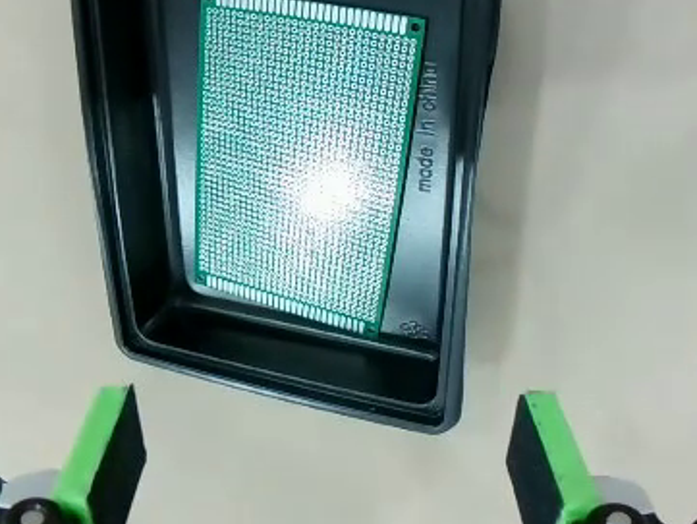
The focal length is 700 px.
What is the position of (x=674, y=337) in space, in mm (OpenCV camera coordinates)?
(116, 28, 227)

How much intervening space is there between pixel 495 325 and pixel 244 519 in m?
0.187

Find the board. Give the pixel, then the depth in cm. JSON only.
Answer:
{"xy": [307, 165], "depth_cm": 24.3}

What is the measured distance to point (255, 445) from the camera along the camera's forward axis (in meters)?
0.319

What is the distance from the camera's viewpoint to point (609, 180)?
211mm

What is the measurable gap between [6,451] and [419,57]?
14.64 inches

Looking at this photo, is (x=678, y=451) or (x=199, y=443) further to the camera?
(x=199, y=443)

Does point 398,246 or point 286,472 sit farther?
point 286,472

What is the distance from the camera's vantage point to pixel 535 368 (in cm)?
25.1

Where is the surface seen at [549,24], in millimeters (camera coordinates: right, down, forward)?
(62, -71, 195)

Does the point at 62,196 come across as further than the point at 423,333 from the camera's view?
Yes

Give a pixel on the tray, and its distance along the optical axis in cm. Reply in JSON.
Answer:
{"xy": [99, 115], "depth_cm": 22.6}

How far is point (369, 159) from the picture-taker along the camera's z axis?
23.4 cm

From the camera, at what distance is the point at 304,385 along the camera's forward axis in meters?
0.253

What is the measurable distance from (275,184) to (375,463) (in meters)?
0.133

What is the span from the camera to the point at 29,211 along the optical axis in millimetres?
302

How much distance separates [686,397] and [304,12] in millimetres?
196

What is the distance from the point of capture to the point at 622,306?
22.9 cm

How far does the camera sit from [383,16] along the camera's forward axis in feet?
0.684
